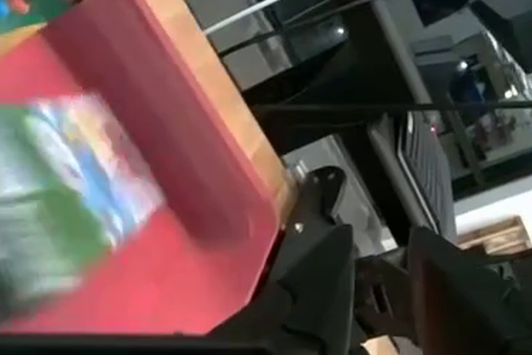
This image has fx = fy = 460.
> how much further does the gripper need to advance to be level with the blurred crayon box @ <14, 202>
roughly 0.064 metres
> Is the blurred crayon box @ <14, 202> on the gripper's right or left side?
left
